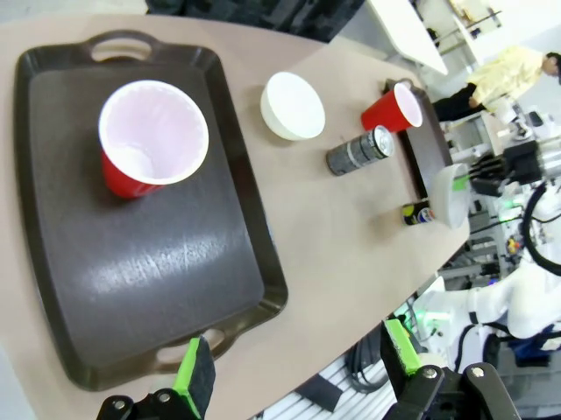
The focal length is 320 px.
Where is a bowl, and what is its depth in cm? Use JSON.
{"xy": [293, 111], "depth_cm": 49.7}
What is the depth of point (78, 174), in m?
0.304
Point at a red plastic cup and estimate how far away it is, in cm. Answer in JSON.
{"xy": [396, 111], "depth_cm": 58.8}
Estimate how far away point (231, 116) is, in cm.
42.9
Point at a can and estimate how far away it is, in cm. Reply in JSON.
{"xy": [372, 146], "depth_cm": 49.2}
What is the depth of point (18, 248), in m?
0.247
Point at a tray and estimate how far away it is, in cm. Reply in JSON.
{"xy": [137, 276], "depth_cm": 33.2}
